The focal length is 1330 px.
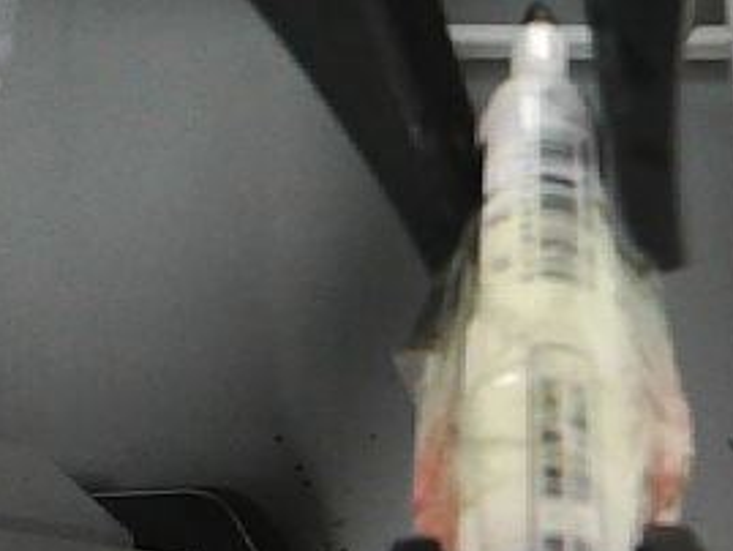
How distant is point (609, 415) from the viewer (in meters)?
0.113

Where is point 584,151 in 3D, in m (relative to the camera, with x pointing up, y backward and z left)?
(0.013, -0.139, -0.023)

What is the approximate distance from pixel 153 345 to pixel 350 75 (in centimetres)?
108.3

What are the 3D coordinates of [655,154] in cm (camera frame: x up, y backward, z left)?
(1.2, -13.3, -2.9)

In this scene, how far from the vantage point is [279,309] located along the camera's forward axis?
47.41 inches

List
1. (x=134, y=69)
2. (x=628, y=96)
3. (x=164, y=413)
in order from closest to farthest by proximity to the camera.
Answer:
(x=628, y=96) < (x=164, y=413) < (x=134, y=69)

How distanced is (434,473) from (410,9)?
0.049 meters

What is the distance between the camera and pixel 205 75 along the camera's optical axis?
131.1 cm

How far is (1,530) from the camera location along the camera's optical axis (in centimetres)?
71.9

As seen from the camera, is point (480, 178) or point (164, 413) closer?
point (480, 178)

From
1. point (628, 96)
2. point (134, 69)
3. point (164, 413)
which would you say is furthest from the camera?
point (134, 69)

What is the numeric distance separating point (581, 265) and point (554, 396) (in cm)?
1.8

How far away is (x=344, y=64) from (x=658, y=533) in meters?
0.057

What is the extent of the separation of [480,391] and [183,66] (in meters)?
1.232

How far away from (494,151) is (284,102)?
3.823ft

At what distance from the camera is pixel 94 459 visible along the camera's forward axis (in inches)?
45.92

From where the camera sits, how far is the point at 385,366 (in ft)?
3.852

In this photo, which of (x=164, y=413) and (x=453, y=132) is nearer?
(x=453, y=132)

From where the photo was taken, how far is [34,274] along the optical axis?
4.064 ft

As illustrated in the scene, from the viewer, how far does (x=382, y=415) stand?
3.793 ft

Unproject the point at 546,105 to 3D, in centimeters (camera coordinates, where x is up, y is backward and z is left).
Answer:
(1.8, -14.1, -1.9)

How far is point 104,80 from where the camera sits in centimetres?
131.0

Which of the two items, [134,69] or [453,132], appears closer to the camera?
[453,132]
